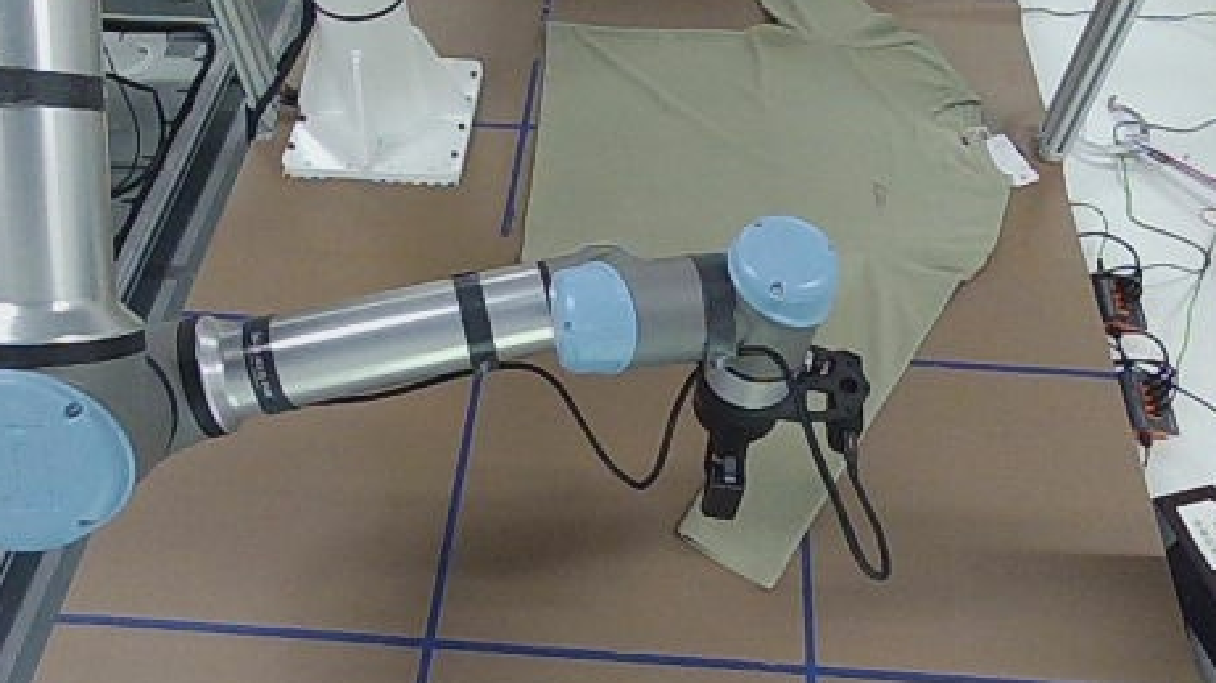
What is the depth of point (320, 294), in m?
1.295
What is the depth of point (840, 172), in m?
1.415
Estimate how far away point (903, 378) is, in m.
1.215
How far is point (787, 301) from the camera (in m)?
0.642
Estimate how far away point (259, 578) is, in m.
1.060
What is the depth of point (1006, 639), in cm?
102.4
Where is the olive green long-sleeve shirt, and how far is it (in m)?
(834, 112), 1.500 m
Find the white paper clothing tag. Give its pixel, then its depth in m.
(1006, 154), 1.436 m
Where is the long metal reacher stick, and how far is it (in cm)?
(1132, 130), 162.5 cm
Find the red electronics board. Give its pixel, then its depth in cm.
(1117, 294), 137.6 cm
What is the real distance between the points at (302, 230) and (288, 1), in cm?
31.1
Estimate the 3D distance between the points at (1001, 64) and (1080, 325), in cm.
53.3
